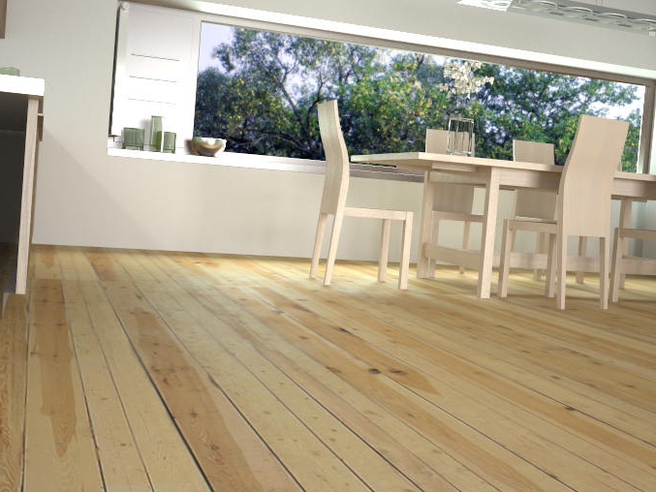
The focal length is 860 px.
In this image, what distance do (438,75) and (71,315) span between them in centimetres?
477

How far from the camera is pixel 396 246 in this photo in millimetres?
6724

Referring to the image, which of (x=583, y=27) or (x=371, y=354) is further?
(x=583, y=27)

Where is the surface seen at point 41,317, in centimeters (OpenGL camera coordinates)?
(-100, -25, -304)

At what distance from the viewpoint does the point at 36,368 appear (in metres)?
2.26

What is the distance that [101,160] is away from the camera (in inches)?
235

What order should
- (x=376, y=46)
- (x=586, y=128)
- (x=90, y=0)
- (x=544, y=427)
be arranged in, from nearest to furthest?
1. (x=544, y=427)
2. (x=586, y=128)
3. (x=90, y=0)
4. (x=376, y=46)

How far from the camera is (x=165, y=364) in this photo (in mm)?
2424

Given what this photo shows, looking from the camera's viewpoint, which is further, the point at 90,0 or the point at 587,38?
the point at 587,38

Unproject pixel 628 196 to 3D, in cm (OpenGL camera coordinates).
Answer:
(187, 31, -529)

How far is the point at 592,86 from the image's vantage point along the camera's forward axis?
766 centimetres

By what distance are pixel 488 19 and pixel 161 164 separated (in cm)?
285

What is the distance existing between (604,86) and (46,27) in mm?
4793

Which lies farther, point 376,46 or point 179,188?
point 376,46

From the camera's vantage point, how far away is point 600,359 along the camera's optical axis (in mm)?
3031

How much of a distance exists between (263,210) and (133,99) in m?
1.26

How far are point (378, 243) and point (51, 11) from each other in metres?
2.88

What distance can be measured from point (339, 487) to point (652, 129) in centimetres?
716

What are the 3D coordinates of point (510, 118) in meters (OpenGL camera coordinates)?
(1.59, 1.11, -7.42)

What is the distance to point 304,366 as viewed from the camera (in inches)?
99.9

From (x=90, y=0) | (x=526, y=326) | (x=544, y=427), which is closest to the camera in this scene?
(x=544, y=427)

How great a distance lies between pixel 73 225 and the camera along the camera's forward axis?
19.5 feet

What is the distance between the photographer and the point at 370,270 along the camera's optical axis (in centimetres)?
583
